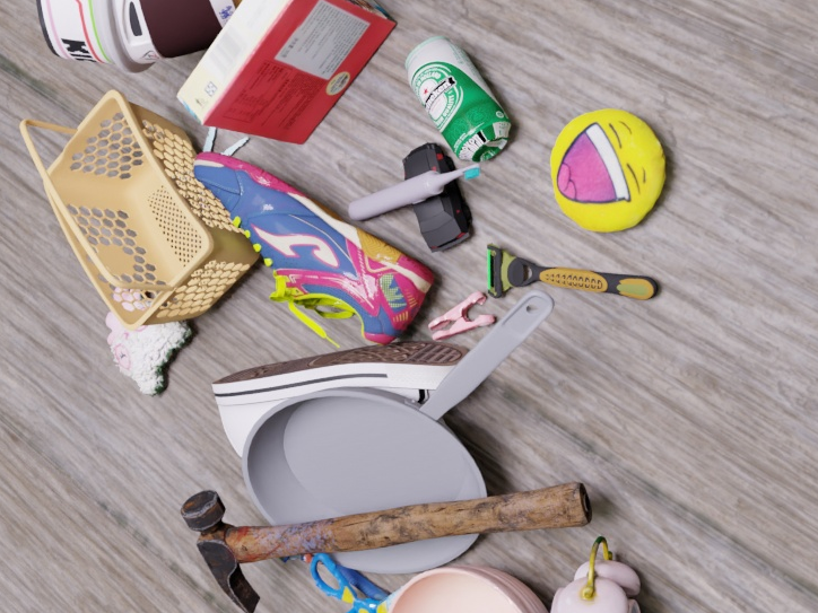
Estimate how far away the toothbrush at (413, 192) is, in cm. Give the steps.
Edge pixels: (349, 216), (478, 166)
Actual size parallel to the image plane ≈ 11.1 cm
Apparent size = sqrt((478 - 349)^2 + (216 - 166)^2) = 138 px
Focal length ≈ 1040 px
Depth = focal length * actual size / apparent size = 1040 * 11.1 / 138 = 83.7 cm
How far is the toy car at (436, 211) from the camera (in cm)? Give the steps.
Edge pixels: (420, 145), (454, 246)
Actual size parallel to the image plane ≈ 8.9 cm
Apparent size = sqrt((454 - 420)^2 + (246 - 145)^2) = 107 px
Depth = focal length * actual size / apparent size = 1040 * 8.9 / 107 = 86.5 cm
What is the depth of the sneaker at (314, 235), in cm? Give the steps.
Edge pixels: (194, 175), (420, 309)
Actual size parallel to the image plane ≈ 22.3 cm
Apparent size = sqrt((420 - 194)^2 + (309 - 175)^2) = 263 px
Depth = focal length * actual size / apparent size = 1040 * 22.3 / 263 = 88.2 cm
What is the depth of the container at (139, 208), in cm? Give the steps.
Edge pixels: (85, 116), (202, 313)
Actual size parallel to the image plane ≈ 20.1 cm
Apparent size = sqrt((202 - 85)^2 + (313 - 116)^2) = 229 px
Depth = focal length * actual size / apparent size = 1040 * 20.1 / 229 = 91.3 cm
